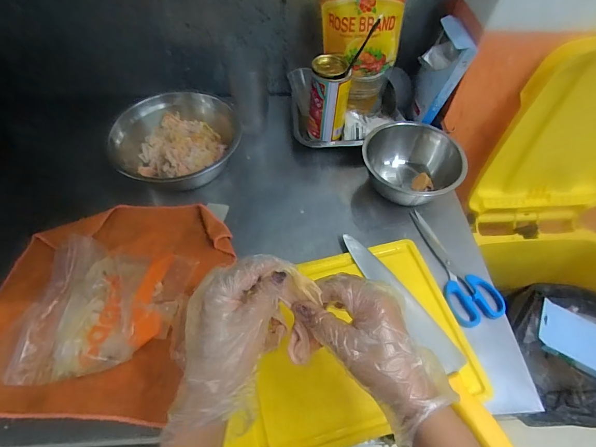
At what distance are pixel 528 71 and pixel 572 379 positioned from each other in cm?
62.5

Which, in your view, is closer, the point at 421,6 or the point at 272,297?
the point at 272,297

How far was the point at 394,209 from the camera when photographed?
61.8 cm

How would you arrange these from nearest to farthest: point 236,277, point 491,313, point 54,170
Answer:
point 236,277 → point 491,313 → point 54,170

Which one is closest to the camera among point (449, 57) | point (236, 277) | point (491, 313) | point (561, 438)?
point (236, 277)

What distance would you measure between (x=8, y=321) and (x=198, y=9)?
0.59 m

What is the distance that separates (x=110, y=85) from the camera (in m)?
0.70

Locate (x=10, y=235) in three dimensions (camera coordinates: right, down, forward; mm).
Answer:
(-524, 21, 629)

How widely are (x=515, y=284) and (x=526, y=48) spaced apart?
2.421 feet

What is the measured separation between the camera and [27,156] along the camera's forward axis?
62.9cm

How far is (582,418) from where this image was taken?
643 millimetres

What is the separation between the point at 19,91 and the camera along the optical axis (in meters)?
0.60

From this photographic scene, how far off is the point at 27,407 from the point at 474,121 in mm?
876

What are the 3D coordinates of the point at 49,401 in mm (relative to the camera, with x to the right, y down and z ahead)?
(-308, 220, 428)

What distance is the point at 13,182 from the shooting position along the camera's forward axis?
620mm

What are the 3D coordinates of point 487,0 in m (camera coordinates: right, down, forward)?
(0.303, -0.355, 0.550)

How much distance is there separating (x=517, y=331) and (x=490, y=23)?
613 millimetres

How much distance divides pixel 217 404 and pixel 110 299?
267mm

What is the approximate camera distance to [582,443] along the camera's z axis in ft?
3.54

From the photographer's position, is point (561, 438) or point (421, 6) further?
point (561, 438)

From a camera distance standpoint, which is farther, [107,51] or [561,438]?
[561,438]

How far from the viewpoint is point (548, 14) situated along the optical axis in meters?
0.55

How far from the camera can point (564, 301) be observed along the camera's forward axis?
84.0 centimetres
